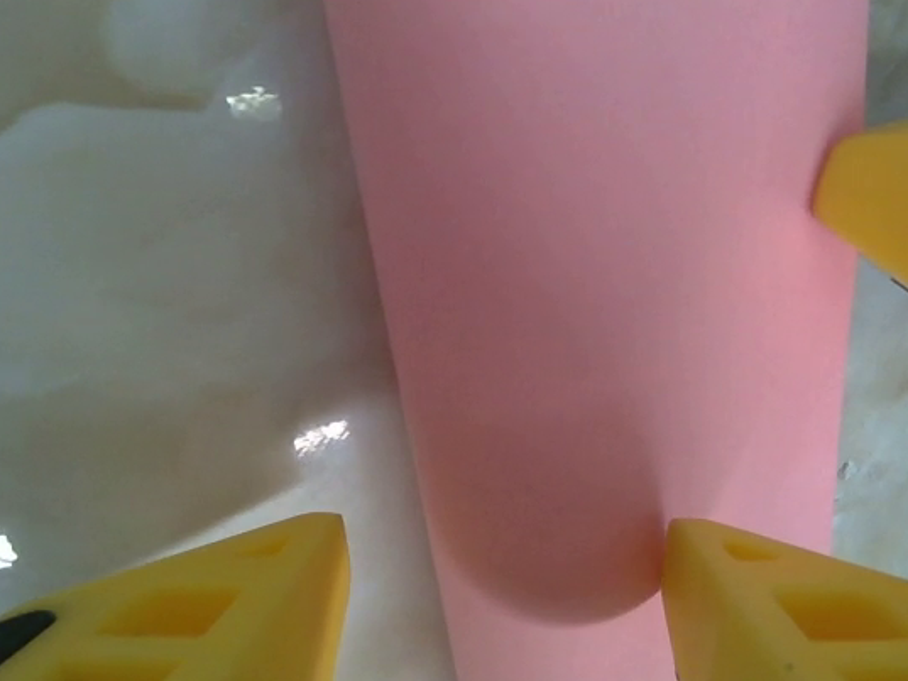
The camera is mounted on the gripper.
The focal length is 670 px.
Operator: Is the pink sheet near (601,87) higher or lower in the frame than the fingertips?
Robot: In the frame, the pink sheet near (601,87) appears higher than the fingertips.
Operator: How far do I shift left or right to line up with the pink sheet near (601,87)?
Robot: The side offset from the fingertips to the pink sheet near (601,87) works out to 0.011 m right.
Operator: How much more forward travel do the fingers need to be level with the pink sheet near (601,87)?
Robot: The forward distance from the fingertips along the gripper's pointing direction to the pink sheet near (601,87) is 0.013 m.
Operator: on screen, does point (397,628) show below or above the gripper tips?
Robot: Point (397,628) appears below the gripper tips in the picture.
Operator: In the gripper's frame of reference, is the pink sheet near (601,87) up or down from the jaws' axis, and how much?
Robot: The gripper's vertical error to the pink sheet near (601,87), expressed in its own frame, is 0.061 m up.
